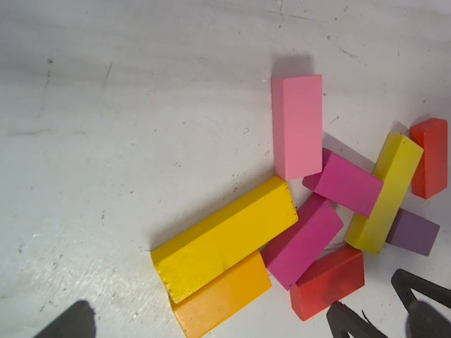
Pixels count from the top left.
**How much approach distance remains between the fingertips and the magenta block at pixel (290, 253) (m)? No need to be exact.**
About 0.09 meters.

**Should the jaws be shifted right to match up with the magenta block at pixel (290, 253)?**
Yes.

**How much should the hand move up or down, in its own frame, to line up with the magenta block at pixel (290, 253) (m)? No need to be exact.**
The up/down offset of the magenta block at pixel (290, 253) from the tool axis, in the gripper's own frame, is 0.07 meters down.

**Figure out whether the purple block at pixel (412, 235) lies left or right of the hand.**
Right, as far as I can tell.

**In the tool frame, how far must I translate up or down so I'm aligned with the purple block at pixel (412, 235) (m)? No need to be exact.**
The gripper's vertical error to the purple block at pixel (412, 235), expressed in its own frame, is 0.10 meters down.

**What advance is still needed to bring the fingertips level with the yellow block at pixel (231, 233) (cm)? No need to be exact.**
Estimated 8 centimeters.

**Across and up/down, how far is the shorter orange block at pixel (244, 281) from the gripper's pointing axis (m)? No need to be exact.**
It's 0.01 meters to the left and 0.07 meters down.

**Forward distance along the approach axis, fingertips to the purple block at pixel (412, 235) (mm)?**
141 millimeters in the pointing direction.

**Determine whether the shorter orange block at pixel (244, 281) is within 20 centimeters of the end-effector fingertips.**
Yes.

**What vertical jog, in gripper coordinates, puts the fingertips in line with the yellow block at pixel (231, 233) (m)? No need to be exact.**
The up/down offset of the yellow block at pixel (231, 233) from the tool axis, in the gripper's frame, is 0.04 meters down.

